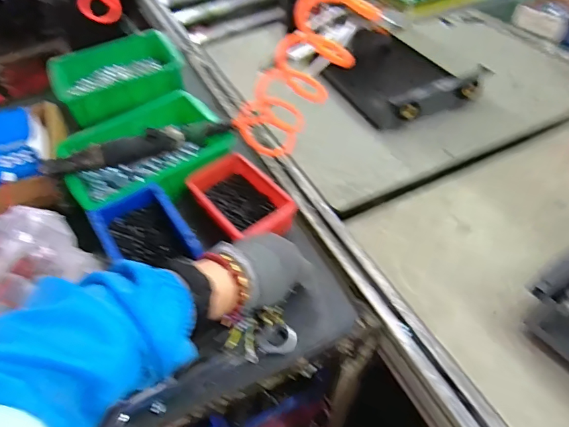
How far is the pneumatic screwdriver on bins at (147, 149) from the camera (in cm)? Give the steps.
Edges: (42, 174), (226, 121)
True span ≈ 28.7 cm
Span in pixels = √((226 - 42)² + (174 - 121)²) = 191 px
Focal length ≈ 420 px
Distance = focal length × true span / span in pixels = 420 × 28.7 / 191 = 63.1 cm
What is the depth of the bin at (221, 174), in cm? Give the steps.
Edges: (213, 160), (283, 234)
True span ≈ 14.9 cm
Span in pixels = √((283 - 213)² + (234 - 160)²) = 102 px
Distance = focal length × true span / span in pixels = 420 × 14.9 / 102 = 61.4 cm
